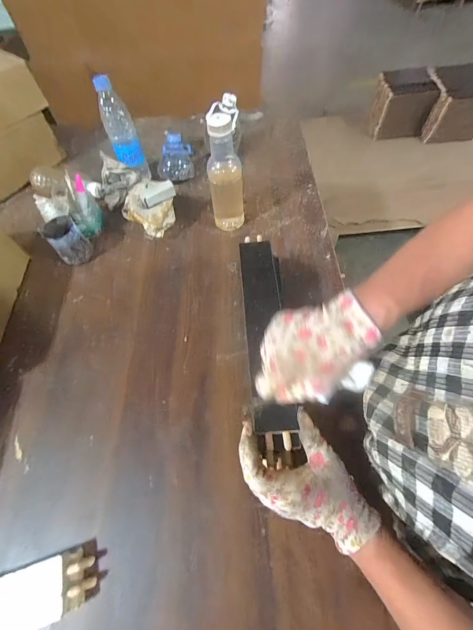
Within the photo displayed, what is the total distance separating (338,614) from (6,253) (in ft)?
2.552

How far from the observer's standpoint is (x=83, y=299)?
536 millimetres

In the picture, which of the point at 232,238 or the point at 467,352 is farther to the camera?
the point at 232,238

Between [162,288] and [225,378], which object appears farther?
[162,288]

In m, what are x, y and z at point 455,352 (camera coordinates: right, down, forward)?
(0.163, 0.028, 0.209)

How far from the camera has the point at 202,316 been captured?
20.01 inches

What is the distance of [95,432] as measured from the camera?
1.379 ft

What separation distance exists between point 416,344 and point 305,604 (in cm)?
31.8

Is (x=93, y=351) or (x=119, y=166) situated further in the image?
(x=119, y=166)

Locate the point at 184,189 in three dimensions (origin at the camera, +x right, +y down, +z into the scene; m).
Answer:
(-0.129, -0.311, 0.696)

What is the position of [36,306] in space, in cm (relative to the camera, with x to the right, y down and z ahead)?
(-38.7, -1.7, 54.2)

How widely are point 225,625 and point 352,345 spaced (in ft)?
1.139

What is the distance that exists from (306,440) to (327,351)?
0.110 metres

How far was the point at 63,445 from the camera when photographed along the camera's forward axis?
41.2 centimetres

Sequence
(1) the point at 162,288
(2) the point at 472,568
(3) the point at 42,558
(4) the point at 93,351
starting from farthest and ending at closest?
(1) the point at 162,288
(4) the point at 93,351
(3) the point at 42,558
(2) the point at 472,568

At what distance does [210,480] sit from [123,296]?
1.161 feet

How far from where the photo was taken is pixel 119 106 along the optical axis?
0.579 m

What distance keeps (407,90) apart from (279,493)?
2081 mm

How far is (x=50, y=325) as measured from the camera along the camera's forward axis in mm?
514

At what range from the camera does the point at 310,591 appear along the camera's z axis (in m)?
0.323

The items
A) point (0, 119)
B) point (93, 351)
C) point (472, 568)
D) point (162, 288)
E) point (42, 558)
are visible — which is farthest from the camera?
point (0, 119)

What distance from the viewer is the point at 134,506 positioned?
0.373 meters

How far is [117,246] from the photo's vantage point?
60.7cm
